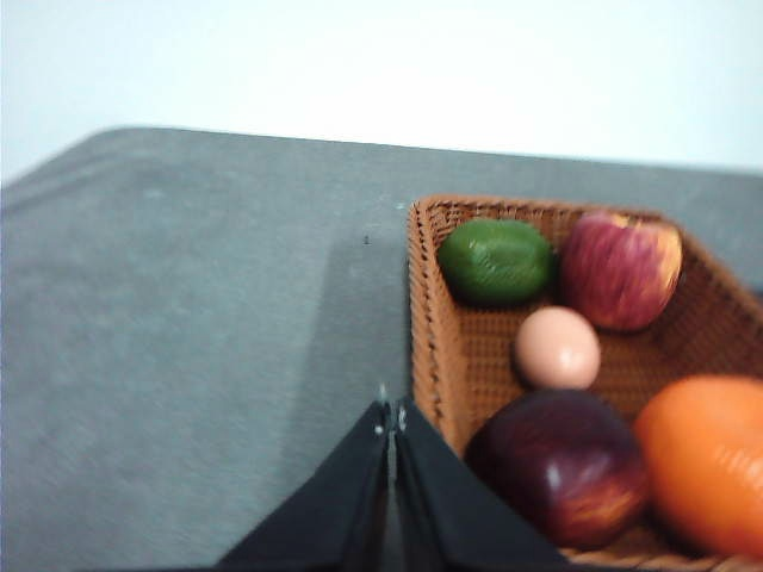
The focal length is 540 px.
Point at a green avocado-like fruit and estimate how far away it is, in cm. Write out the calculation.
Pixel: (494, 260)
Edge pixels: (497, 218), (497, 309)
Apparent span = 309 - 218 = 91 px
True span: about 6.1 cm
Distance from the camera = focal length * true span / apparent span = 540 * 6.1 / 91 = 36.2 cm
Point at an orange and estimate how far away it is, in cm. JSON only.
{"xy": [711, 459], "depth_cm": 20.4}
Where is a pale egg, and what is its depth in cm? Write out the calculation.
Pixel: (558, 349)
Edge pixels: (515, 346), (600, 348)
Apparent span = sqrt((600 - 515)^2 + (348 - 346)^2) = 85 px
True span: about 4.4 cm
Distance from the camera = focal length * true span / apparent span = 540 * 4.4 / 85 = 28.0 cm
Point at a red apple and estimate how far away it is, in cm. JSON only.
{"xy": [619, 271], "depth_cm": 32.8}
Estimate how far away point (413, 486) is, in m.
0.09
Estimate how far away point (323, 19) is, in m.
0.65
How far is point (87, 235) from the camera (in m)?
0.44
